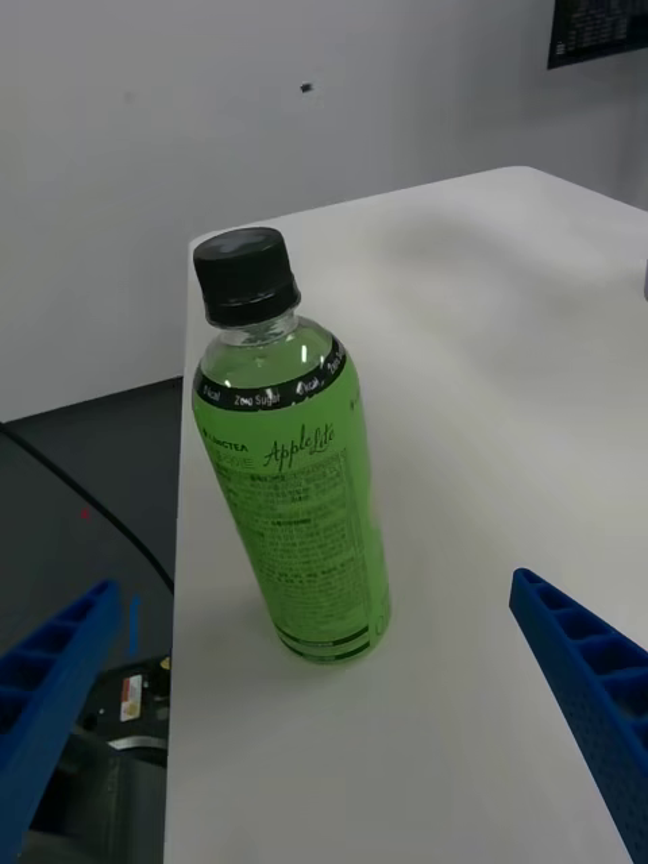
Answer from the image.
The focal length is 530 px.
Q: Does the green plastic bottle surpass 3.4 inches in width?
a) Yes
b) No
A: b
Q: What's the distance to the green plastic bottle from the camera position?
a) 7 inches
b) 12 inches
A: a
